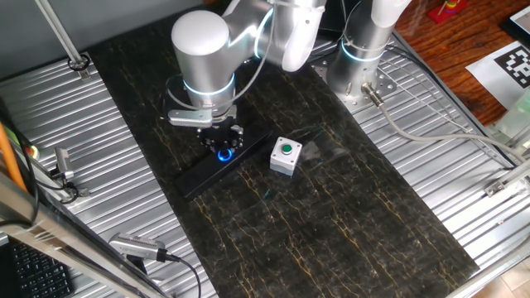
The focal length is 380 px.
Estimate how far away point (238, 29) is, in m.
0.66
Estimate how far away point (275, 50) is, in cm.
68.7
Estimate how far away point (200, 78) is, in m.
0.68
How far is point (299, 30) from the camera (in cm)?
66.5
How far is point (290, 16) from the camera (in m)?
0.66
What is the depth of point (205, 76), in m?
0.68
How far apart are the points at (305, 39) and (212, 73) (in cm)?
17.4
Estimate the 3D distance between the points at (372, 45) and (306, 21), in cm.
43.3
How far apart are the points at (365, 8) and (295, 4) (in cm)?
36.6
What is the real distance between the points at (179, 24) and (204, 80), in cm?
11.6
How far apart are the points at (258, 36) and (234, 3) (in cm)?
7.5
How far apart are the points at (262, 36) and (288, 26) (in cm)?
5.2
